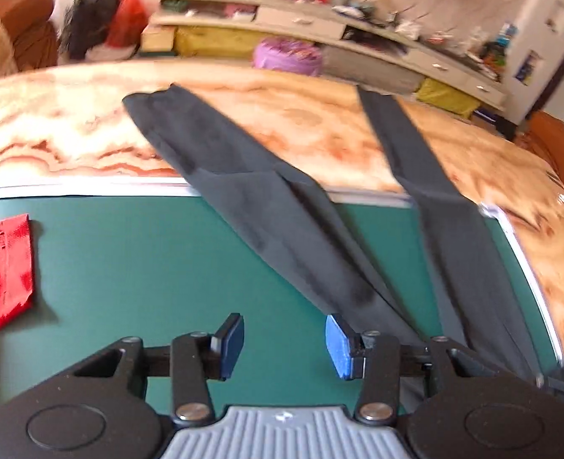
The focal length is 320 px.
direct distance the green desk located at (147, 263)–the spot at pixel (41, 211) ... 11.9 cm.
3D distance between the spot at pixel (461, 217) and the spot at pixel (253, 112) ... 30.0 cm.
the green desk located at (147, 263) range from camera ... 21.9 cm.
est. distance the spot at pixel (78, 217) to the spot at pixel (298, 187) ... 20.3 cm.
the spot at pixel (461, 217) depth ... 34.9 cm.
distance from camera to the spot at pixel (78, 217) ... 22.5 cm.
